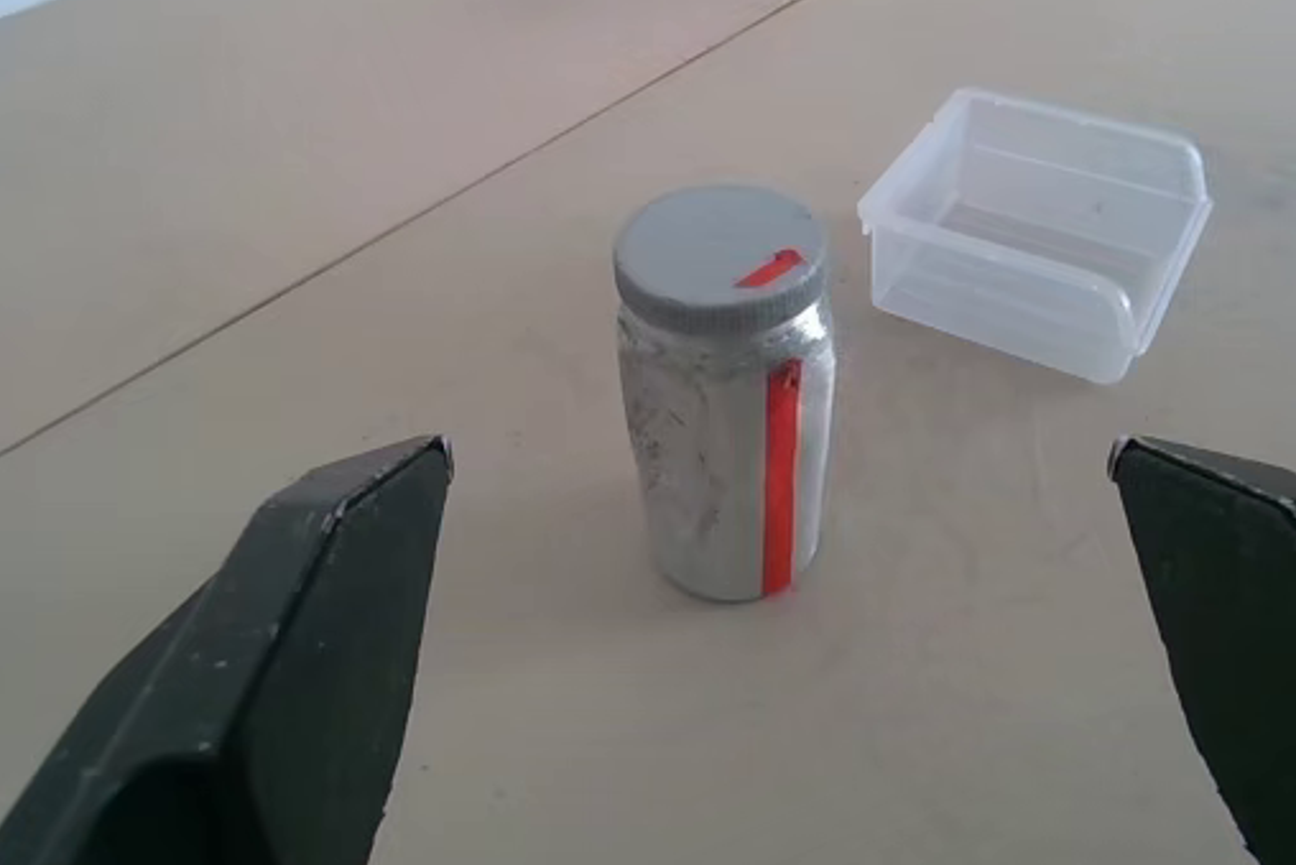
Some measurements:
Q1. How far does the camera sit from the grey ribbed lid at (702, 241) in inches? Return JSON.
A1. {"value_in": 9}

Q2. Determine the physical width of the grey ribbed lid at (702, 241). Give it in inches. Return JSON.
A2. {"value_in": 2}

